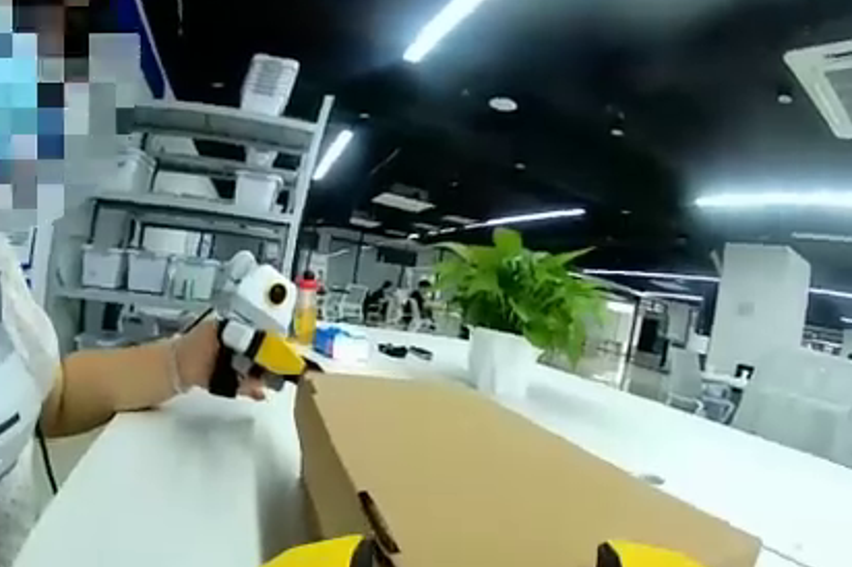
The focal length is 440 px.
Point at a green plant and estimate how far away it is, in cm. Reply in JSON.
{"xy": [507, 288], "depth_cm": 83.5}
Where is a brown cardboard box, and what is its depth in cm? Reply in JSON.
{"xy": [489, 516], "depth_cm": 15.6}
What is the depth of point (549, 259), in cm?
85.5
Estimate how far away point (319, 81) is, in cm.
314.1
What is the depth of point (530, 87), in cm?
289.8
